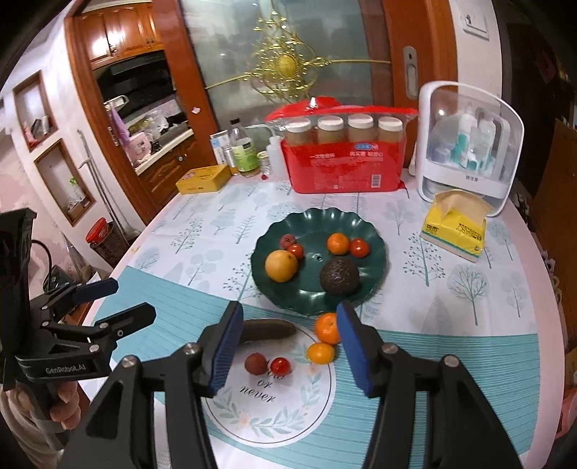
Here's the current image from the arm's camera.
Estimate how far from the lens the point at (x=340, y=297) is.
32.9 centimeters.
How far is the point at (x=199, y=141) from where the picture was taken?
73.9 centimeters.
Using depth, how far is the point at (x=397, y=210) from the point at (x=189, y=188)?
64.5 centimeters.
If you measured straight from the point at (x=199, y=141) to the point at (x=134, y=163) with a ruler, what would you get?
83.9 centimeters.
